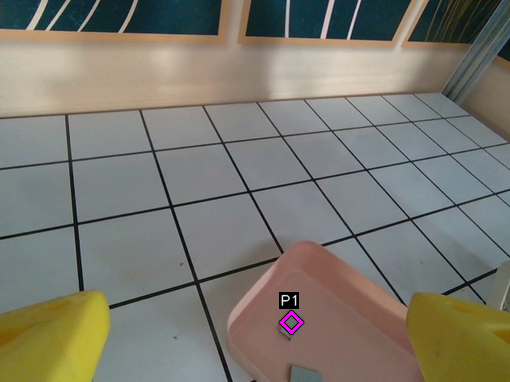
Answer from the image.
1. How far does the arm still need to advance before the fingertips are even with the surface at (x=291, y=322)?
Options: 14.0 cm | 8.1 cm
14.0 cm
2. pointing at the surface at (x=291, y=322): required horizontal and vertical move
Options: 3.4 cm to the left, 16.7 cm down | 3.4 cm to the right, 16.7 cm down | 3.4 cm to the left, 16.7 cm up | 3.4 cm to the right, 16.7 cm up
3.4 cm to the right, 16.7 cm down
